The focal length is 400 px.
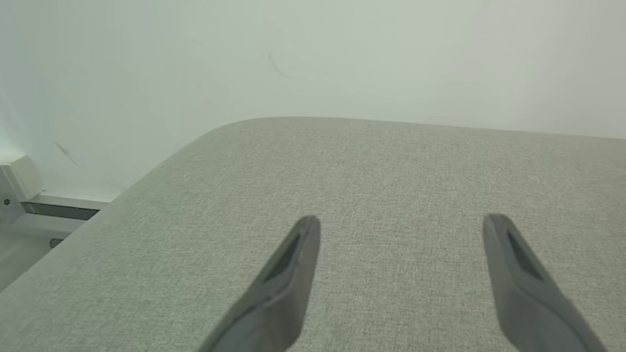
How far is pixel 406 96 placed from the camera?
2.080ft

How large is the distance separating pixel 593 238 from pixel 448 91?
40.7 centimetres

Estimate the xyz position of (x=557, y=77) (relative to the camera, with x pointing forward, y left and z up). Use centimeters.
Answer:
(54.7, -35.6, 14.9)

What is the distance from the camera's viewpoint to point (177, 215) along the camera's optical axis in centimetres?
35.1

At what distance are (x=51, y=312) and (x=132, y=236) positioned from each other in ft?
0.248

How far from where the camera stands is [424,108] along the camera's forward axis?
634mm

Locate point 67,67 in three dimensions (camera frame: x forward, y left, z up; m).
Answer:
(0.820, 0.427, 0.188)

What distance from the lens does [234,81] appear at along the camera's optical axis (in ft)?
2.367

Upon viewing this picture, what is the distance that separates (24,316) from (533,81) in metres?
0.624

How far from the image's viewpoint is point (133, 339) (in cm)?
24.4

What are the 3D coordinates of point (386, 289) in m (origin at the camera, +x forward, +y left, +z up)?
(0.238, -0.044, -0.069)

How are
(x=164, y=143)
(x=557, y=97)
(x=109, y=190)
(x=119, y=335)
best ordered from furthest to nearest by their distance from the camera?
(x=109, y=190) → (x=164, y=143) → (x=557, y=97) → (x=119, y=335)

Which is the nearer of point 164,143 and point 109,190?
point 164,143

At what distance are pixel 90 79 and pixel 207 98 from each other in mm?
225

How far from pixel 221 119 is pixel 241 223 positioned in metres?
0.469

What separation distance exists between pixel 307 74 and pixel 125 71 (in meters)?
0.328

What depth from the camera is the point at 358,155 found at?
1.308ft

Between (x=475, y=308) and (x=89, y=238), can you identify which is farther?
(x=89, y=238)

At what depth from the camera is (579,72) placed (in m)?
0.534

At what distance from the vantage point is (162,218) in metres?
0.351

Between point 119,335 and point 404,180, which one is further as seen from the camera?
point 404,180

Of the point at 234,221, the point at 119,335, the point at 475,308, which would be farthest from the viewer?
the point at 234,221

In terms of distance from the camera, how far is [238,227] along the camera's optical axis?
31.9 centimetres
